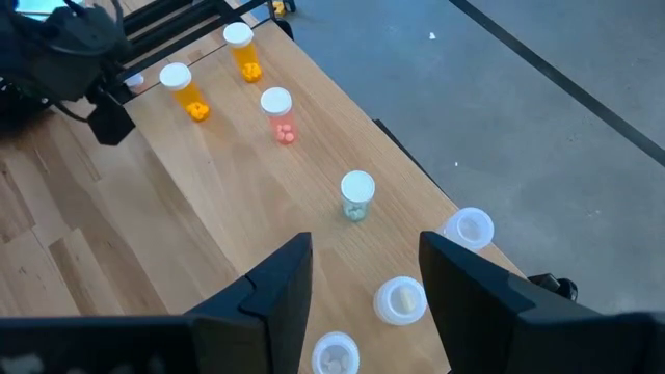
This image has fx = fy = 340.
The camera's distance to pixel column 510, row 138 comes out to 1.5 meters.
Weighing pixel column 544, row 125 against pixel column 480, row 298 for camera distance, the nearer is pixel column 480, row 298.
As the crow flies, pixel column 414, row 38 to pixel column 544, row 125 is 0.7 meters.
As far as I can tell, pixel column 350, row 326 is 0.3 meters from the camera.
